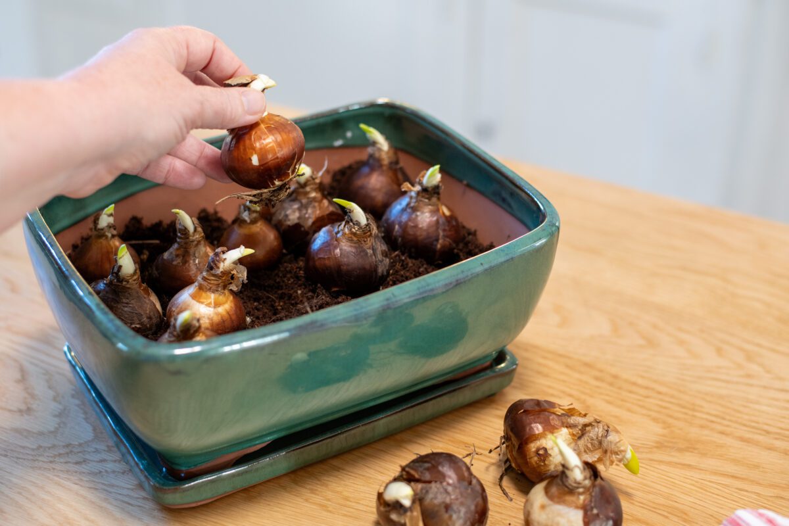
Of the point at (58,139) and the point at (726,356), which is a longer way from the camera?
When the point at (58,139) and the point at (726,356) are compared by camera distance, the farther is the point at (726,356).
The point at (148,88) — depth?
The depth at the point at (148,88) is 61.4 centimetres.
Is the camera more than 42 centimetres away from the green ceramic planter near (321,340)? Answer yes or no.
Yes
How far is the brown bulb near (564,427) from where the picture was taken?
From the lens, the brown bulb near (564,427) is about 65.3 centimetres away.
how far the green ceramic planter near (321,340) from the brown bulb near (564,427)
The estimated distance from the brown bulb near (564,427) to the green ceramic planter near (321,340) is 14.0 centimetres.
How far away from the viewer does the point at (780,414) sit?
The distance from the camera to the point at (780,414) is 73.5 centimetres.
